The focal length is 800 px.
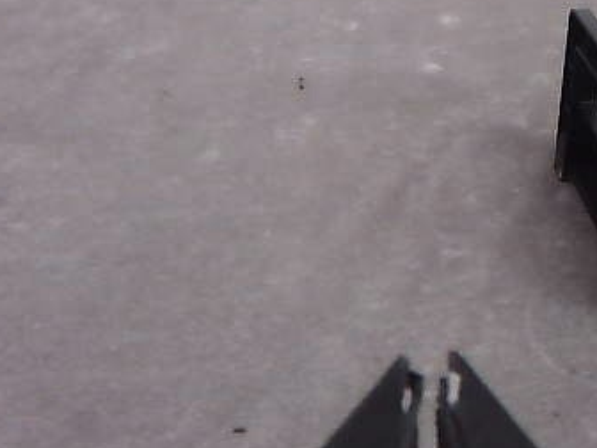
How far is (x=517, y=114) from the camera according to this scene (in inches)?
16.45

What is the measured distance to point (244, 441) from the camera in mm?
265

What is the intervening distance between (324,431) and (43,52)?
0.37 meters

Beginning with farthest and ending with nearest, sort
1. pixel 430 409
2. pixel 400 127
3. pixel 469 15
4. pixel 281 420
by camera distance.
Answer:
pixel 469 15, pixel 400 127, pixel 281 420, pixel 430 409

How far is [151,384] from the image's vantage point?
291 millimetres

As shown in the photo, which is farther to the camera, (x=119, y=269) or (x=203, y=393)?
(x=119, y=269)

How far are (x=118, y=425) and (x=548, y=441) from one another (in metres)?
0.14

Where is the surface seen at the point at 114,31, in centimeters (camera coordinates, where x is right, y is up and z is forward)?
(-12.1, 12.9, 56.2)

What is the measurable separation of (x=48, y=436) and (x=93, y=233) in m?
0.11

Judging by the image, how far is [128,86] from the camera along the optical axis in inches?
19.27

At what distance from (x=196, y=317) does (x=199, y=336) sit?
0.01 meters

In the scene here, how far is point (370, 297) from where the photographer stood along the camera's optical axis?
0.31m

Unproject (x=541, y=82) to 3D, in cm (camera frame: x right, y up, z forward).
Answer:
(13.8, 8.1, 44.4)

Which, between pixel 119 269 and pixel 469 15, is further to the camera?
pixel 469 15

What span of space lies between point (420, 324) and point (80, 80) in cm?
29.4

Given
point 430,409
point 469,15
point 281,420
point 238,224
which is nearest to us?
point 430,409

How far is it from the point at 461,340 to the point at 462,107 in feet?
0.59

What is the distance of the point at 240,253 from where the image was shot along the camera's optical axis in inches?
13.63

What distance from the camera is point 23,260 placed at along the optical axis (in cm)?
36.0

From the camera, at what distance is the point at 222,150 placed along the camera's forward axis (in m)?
0.42

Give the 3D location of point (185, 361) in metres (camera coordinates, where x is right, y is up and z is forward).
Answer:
(-0.039, -0.048, 0.298)

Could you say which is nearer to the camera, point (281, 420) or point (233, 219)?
point (281, 420)

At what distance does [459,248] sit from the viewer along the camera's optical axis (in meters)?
0.33
